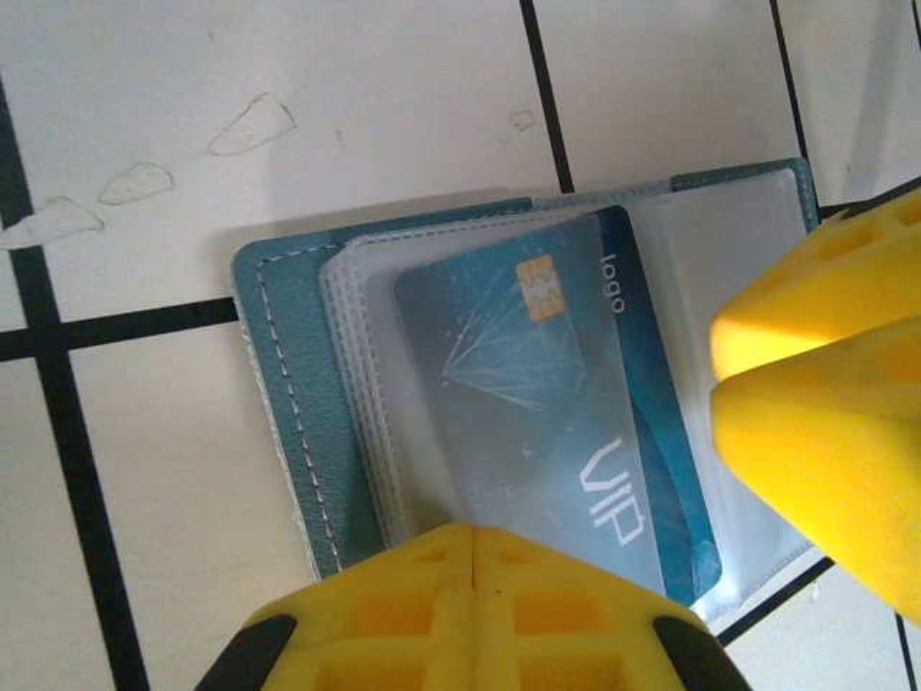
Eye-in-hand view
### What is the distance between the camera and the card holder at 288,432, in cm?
roughly 8.9 cm

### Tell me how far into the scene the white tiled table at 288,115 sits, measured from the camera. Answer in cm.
roughly 9.7 cm

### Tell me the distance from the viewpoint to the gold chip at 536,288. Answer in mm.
roughly 104 mm

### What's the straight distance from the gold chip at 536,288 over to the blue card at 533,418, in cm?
roughly 2.3 cm

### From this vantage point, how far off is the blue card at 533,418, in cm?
roughly 10.3 cm

